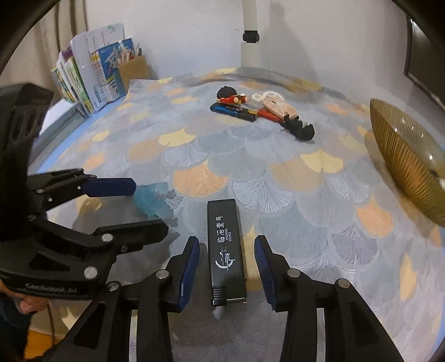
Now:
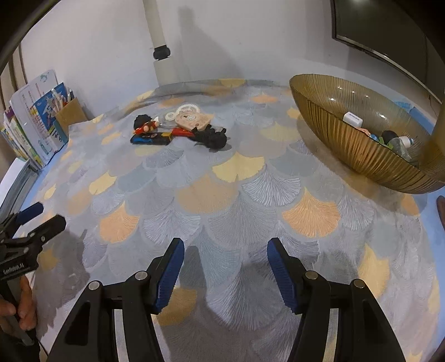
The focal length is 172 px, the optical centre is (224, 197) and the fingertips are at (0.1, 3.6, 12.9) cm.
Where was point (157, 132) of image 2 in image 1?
[242, 107]
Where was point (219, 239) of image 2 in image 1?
[309, 216]
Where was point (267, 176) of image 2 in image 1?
[346, 176]
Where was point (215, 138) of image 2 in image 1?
[306, 130]
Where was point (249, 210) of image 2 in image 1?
[333, 198]
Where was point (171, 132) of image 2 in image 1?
[257, 112]
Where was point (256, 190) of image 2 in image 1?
[338, 185]
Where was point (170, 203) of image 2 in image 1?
[263, 174]
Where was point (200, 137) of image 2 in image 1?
[289, 124]
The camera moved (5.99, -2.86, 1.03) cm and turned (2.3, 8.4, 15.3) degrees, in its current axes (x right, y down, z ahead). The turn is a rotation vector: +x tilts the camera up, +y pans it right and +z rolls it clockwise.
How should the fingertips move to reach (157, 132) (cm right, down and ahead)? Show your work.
In image 1: (242, 107)
Lens distortion: too large to triangulate
Depth by eye ≈ 23.6 cm
Right of the camera ≈ -10.3 cm
Down from the camera ≈ -9.9 cm
From the fingertips = (right, down, depth) − fingertips = (-10.3, -9.9, 23.6) − (0.1, 3.6, 12.9) = (-10.4, -13.5, 10.7) cm
Between the fingers? no
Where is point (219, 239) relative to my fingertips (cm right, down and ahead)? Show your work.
In image 1: (309, 216)
Lens distortion: too large to triangulate
Depth by eye ≈ 13.4 cm
Right of the camera = (x − centre x) × depth ÷ focal length = (219 − 224) × 13.4 ÷ 172 = -0.4 cm
Down from the camera = (y − centre y) × depth ÷ focal length = (239 − 197) × 13.4 ÷ 172 = 3.3 cm
From the fingertips = (right, down, depth) − fingertips = (-0.4, 3.3, 13.4) − (0.1, 3.6, 12.9) = (-0.5, -0.3, 0.5) cm
Between the fingers? maybe
